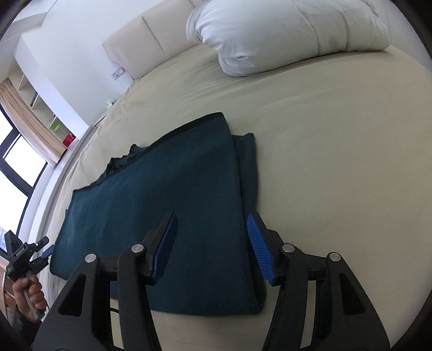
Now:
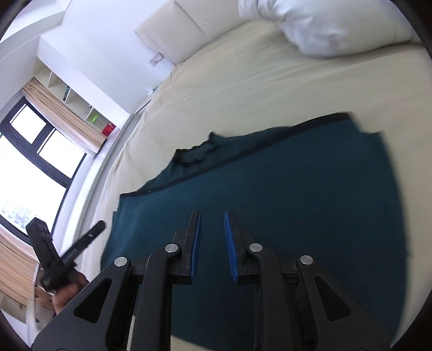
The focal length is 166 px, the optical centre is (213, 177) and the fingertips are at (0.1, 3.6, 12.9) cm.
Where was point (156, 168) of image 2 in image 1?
[97, 173]
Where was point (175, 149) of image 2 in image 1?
[111, 157]
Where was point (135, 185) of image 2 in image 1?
[81, 187]
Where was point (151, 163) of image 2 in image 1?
[95, 170]
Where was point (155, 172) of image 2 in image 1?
[96, 176]
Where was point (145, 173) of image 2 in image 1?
[90, 177]
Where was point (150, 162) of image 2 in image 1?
[94, 169]
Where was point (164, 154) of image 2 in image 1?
[104, 162]
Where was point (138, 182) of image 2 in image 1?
[83, 185]
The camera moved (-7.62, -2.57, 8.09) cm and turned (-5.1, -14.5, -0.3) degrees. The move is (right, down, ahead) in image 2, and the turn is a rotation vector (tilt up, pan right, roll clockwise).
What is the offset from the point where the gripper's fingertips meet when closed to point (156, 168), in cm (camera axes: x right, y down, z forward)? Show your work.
Same point in image 1: (97, 173)
Lens distortion: too large to triangulate
Depth by eye ≈ 28.6 cm
Right of the camera ≈ -10.2 cm
Down from the camera ≈ -1.6 cm
From the fingertips = (right, down, depth) - fingertips = (-10.2, -1.6, 28.6) - (0.1, 3.6, 12.9) = (-10.3, -5.2, 15.7) cm
If I closed now, would that point be between the fingertips? no
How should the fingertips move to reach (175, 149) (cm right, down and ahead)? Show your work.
Same point in image 1: (111, 157)
Lens distortion: too large to triangulate
Depth by eye ≈ 27.6 cm
Right of the camera ≈ -6.5 cm
Down from the camera ≈ -4.8 cm
From the fingertips = (right, down, depth) - fingertips = (-6.5, -4.8, 27.6) - (0.1, 3.6, 12.9) = (-6.6, -8.4, 14.7) cm
If I closed now, would that point be between the fingertips? no
